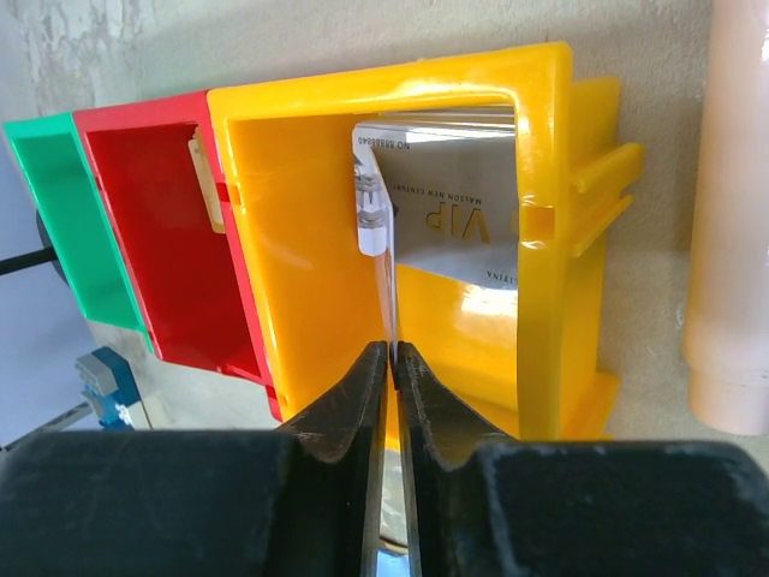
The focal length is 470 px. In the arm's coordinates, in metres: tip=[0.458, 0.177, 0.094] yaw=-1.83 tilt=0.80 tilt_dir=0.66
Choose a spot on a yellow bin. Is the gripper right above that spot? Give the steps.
Yellow bin: pixel (532, 379)
Where the gripper would land: (507, 278)
Offset right in the picture ≈ 0.046 m
Offset up in the picture ≈ 0.008 m, ignoring height (the point only appears below the landing spot because of the viewpoint)
Picture right, in the arm's axes = (cos(yaw), sin(yaw)) = (cos(-1.83), sin(-1.83)) = (-0.256, -0.967)
Picture up, in the arm's axes = (-sin(yaw), cos(yaw)) = (0.967, -0.256)
Move = offset right · picture right + offset up · picture up = 0.046 · (-0.256, -0.967) + 0.008 · (0.967, -0.256) = (-0.004, -0.047) m
Goal = tip + move = (0.458, 0.177) + (-0.004, -0.047) = (0.454, 0.130) m
Distance to move = √((-0.004)² + (-0.047)²) = 0.047 m
Lined up (within 0.02 m)? 0.047 ≥ 0.02, so no
